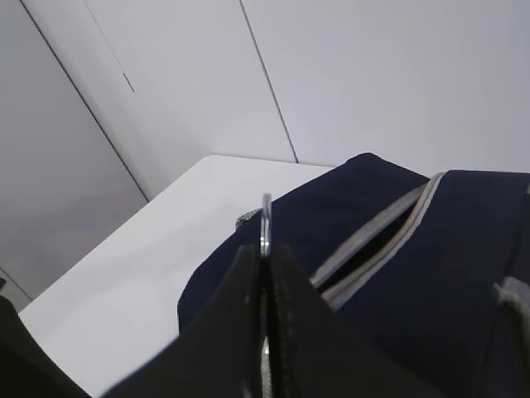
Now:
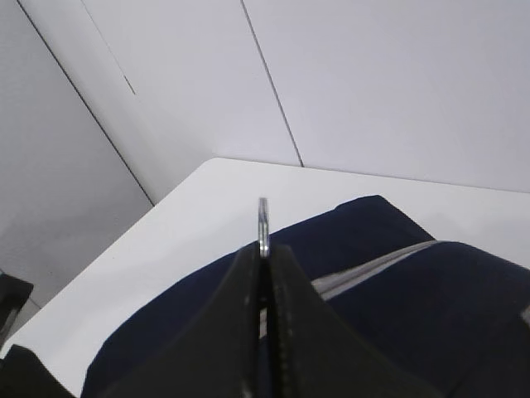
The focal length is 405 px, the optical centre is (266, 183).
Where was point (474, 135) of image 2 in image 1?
[463, 132]
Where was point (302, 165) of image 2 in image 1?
[297, 161]
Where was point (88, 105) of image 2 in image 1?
[86, 101]
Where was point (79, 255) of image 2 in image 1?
[72, 250]
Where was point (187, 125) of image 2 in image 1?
[185, 121]
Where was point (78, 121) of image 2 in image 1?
[76, 116]
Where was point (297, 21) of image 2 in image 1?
[295, 18]
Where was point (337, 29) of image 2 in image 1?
[333, 26]
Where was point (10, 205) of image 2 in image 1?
[5, 197]
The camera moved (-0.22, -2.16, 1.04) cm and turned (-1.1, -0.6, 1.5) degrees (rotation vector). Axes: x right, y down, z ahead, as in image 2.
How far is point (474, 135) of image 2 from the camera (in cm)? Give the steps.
In image 1: (463, 132)
Lens distortion: small
With the camera's turn undone = (463, 132) rotated by (1.1, 0.6, -1.5) degrees = (467, 119)
Parallax in y = 119 − 135 = -16 px
Pixels from centre = 119 − 183 = -64 px
Depth = (focal length × move down − pixels from centre × move ahead) ÷ parallax = (405 × (-2.16) − (-64) × 1.04) ÷ (-16) = (-874.8 − (-66.56)) ÷ (-16) = -808.24 ÷ (-16) = 50.5 cm
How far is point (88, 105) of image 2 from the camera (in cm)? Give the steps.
In image 1: (86, 101)
Lens distortion: small
With the camera's turn undone = (86, 101) rotated by (1.1, 0.6, -1.5) degrees = (88, 98)
Parallax in y = 98 − 105 = -7 px, too small to triangulate
Depth ≈ 115.1 cm
